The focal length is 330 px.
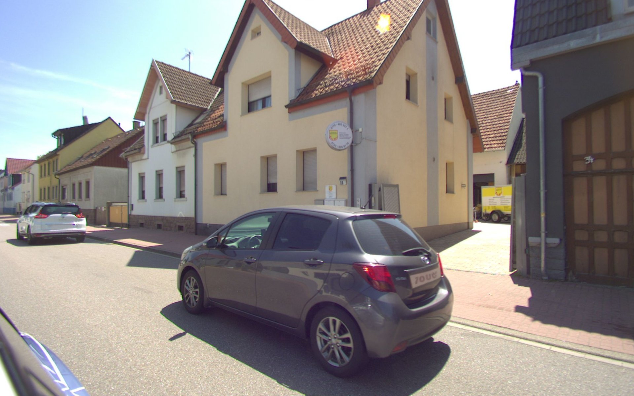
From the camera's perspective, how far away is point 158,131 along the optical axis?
18.3 metres

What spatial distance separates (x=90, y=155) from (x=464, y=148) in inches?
1227

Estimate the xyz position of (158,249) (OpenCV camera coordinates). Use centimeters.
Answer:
(-507, 168, 1086)

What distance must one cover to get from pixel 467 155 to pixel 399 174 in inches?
265

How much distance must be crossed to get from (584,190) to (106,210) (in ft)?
87.1

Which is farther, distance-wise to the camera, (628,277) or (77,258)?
(77,258)

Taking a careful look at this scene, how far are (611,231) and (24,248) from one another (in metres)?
16.7

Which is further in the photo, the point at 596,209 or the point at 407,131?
the point at 407,131

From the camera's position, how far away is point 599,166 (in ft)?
20.0

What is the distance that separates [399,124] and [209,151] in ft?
27.1

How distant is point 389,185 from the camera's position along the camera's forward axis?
9.37 m

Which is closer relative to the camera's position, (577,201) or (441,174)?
(577,201)

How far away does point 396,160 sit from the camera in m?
10.3

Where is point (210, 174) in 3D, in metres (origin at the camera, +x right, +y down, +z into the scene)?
(-4.39, -0.94, 14.28)

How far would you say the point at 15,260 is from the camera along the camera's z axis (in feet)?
28.9

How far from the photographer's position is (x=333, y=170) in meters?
9.79

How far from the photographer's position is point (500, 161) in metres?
21.4

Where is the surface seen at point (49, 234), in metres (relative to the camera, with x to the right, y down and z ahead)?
(-9.53, 1.32, 11.97)

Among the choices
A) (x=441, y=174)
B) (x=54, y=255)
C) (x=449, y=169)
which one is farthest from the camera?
(x=449, y=169)

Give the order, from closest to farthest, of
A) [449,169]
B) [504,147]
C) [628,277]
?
[628,277]
[449,169]
[504,147]

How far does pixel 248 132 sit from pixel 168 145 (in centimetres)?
704

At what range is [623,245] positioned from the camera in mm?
5855

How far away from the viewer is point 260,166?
475 inches
